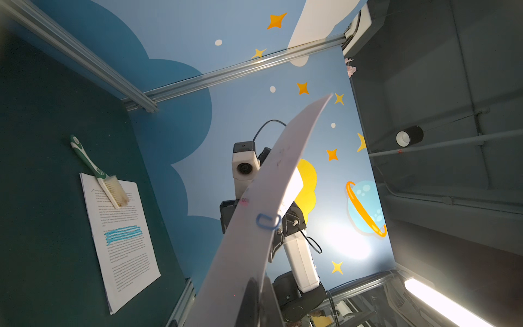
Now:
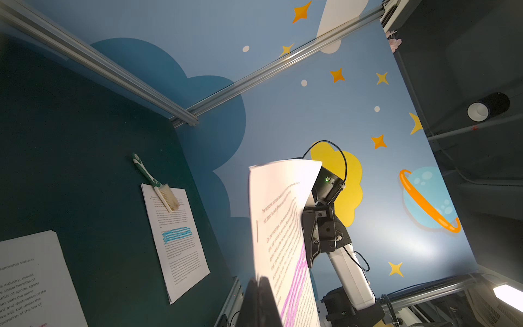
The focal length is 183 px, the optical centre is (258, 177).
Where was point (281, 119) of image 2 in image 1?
[249, 120]
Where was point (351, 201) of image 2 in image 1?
[306, 206]
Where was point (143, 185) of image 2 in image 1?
[83, 175]
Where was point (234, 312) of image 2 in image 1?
[185, 316]
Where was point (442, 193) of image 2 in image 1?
[376, 203]
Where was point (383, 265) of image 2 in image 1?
[328, 264]
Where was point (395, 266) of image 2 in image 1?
[337, 265]
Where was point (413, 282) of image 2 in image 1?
[349, 278]
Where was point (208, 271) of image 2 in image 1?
[159, 274]
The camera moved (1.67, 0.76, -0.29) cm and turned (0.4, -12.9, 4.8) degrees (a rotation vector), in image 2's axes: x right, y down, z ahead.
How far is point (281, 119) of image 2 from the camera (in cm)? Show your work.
Same point in image 1: (249, 120)
Lens distortion: small
With the camera's turn undone = (249, 120) rotated by (-0.4, 12.9, -4.8) degrees = (286, 120)
Parallax in x = 286 - 281 = 5 px, too small to triangulate
Depth by eye ≈ 76.6 cm
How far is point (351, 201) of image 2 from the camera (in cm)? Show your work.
Same point in image 1: (306, 206)
Lens distortion: small
With the camera's turn undone = (306, 206) rotated by (-0.4, 12.9, -4.8) degrees = (356, 204)
Parallax in x = 356 - 351 = 5 px, too small to triangulate
Depth by eye ≈ 75.0 cm
